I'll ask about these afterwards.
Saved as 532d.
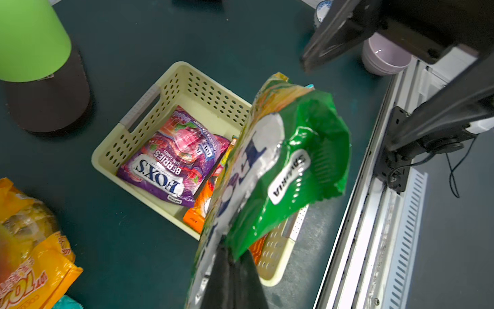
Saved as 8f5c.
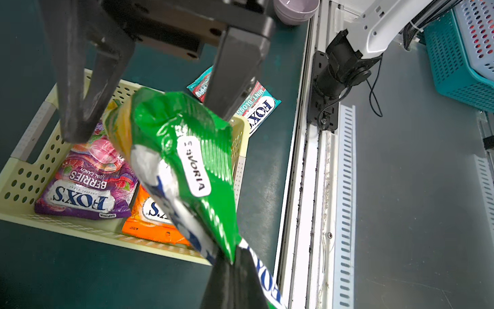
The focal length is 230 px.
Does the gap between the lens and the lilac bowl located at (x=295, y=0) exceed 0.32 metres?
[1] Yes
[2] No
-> 1
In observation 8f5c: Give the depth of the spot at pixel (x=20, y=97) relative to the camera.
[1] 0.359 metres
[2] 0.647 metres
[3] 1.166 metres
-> 1
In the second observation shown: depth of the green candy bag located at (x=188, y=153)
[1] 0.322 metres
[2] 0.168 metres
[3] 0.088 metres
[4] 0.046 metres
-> 3
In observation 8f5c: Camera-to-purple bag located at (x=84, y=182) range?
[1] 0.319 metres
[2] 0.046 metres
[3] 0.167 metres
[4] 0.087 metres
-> 1
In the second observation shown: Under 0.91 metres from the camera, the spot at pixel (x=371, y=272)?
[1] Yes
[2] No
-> 1
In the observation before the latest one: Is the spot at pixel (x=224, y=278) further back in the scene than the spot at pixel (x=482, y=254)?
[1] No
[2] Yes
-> 1
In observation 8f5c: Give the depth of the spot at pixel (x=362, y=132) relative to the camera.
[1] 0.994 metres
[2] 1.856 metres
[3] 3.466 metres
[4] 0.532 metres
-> 4
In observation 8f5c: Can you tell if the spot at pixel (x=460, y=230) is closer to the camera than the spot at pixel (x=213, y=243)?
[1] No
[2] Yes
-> 1
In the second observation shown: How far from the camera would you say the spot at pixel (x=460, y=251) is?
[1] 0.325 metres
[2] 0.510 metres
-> 2
